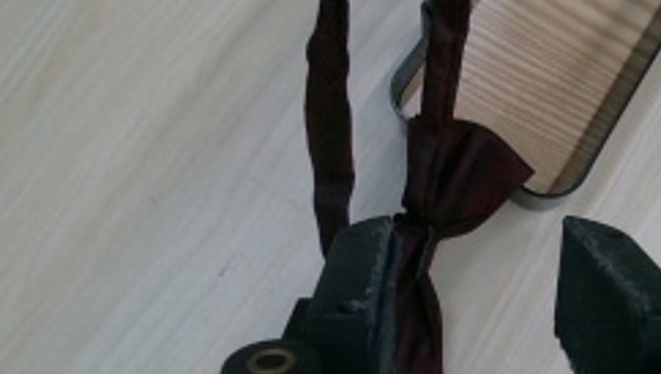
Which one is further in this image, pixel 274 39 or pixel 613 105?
pixel 274 39

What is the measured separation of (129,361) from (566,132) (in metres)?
0.238

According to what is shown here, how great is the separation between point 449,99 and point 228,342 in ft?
0.514

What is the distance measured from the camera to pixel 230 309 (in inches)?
11.60

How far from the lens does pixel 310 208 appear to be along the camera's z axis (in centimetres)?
30.1

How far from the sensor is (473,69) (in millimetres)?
293

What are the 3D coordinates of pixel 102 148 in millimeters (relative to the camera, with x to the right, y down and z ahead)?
(-115, -19, 330)

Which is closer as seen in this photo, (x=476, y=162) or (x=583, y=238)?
(x=583, y=238)

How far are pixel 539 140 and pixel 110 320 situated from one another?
226 millimetres

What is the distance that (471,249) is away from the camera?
0.280 m

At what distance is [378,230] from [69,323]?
0.255 metres

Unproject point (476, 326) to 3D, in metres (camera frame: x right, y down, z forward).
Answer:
(0.069, 0.066, 0.270)

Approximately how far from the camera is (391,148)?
30.1 centimetres

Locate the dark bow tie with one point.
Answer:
(430, 230)

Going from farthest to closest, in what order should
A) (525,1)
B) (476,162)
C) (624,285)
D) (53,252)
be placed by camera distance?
(53,252)
(525,1)
(476,162)
(624,285)

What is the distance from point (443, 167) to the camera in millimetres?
248

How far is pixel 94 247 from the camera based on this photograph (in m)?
0.316

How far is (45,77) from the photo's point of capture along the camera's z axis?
13.69 inches
